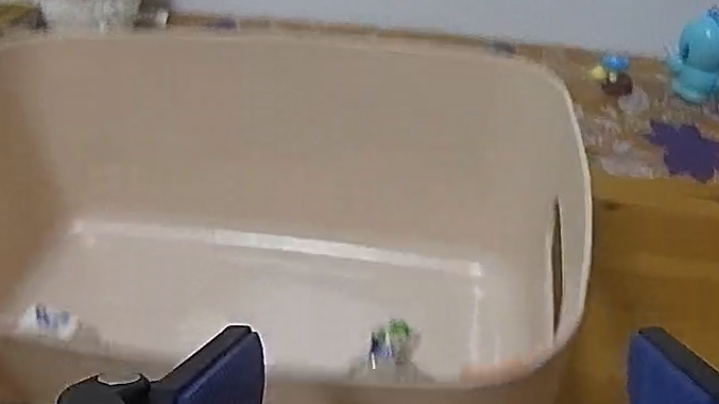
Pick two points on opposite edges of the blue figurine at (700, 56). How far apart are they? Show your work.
Real span ≈ 7.5 cm
Opposite edges: (689, 101), (713, 7)
Span in pixels = √((713 − 689)² + (101 − 7)²) = 97 px
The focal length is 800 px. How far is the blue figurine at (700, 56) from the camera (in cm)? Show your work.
Depth = focal length × real span ÷ span in pixels = 800 × 7.5 ÷ 97 = 61.9 cm
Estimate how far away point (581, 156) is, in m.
0.284
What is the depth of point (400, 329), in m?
0.373
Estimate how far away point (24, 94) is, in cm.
37.8
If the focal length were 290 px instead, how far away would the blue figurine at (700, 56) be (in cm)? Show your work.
Depth = focal length × real span ÷ span in pixels = 290 × 7.5 ÷ 97 = 22.4 cm
